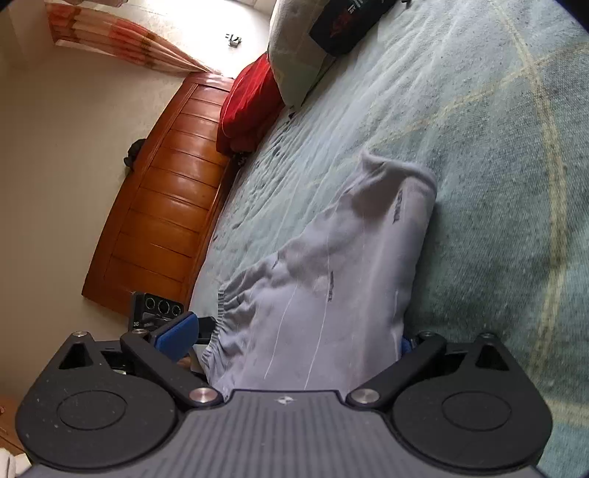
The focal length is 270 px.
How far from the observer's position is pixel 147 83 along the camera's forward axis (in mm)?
1330

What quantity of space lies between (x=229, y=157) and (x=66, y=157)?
100.4 centimetres

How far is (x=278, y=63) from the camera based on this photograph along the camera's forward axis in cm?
56.1

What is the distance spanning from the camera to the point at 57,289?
3.510 feet

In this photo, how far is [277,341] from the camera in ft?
0.686

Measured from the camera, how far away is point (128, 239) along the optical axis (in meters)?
1.176

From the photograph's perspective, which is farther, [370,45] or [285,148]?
[285,148]

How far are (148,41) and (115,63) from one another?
31.5cm

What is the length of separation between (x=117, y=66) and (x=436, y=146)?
79.90 inches

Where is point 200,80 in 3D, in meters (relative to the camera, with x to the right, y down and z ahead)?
(-0.538, -1.079, 1.408)

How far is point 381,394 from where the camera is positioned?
5.5 cm

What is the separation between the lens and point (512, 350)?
2.59 inches

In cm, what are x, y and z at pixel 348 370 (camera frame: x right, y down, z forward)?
(3.3, 6.2, 13.5)

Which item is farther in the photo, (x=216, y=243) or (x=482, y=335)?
(x=216, y=243)

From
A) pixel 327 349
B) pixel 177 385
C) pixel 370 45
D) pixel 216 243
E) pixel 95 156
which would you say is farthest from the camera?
pixel 95 156

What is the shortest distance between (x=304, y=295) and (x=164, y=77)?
5.988ft

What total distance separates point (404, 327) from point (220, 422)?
0.339 ft

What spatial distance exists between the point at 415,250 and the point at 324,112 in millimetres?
361

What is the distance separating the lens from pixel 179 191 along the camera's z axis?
1.276 m

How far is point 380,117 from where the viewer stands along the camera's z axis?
21.3cm

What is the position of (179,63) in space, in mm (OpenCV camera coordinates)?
(-672, -1196, 1327)

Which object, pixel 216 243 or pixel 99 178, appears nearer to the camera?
pixel 216 243

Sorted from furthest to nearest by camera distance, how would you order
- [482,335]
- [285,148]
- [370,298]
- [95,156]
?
1. [95,156]
2. [285,148]
3. [370,298]
4. [482,335]
